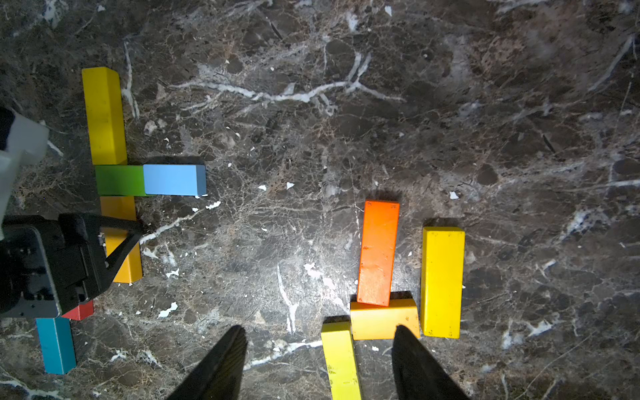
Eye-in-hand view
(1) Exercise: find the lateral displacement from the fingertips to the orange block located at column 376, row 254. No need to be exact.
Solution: Probably 52 millimeters to the right.
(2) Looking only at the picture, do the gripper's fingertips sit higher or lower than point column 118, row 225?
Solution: The gripper's fingertips are lower in the picture.
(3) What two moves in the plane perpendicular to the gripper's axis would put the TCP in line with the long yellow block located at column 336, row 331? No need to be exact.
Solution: Move the gripper 18 millimeters to the right and 111 millimeters down.
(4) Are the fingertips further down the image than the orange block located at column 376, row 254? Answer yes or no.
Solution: Yes.
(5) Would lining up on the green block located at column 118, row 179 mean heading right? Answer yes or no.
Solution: No.
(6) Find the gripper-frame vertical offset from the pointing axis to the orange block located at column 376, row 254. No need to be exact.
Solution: The up/down offset of the orange block located at column 376, row 254 from the tool axis, in the gripper frame, is 40 millimeters down.
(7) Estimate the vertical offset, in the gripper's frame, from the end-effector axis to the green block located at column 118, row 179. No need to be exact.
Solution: Looks like 4 millimeters up.
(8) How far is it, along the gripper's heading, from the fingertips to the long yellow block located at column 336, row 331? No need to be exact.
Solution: About 81 millimeters.
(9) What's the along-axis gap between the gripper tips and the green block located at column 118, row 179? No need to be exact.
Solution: About 157 millimeters along the axis.
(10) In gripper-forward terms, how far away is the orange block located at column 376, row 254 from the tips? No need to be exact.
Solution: The orange block located at column 376, row 254 is 99 millimeters ahead.
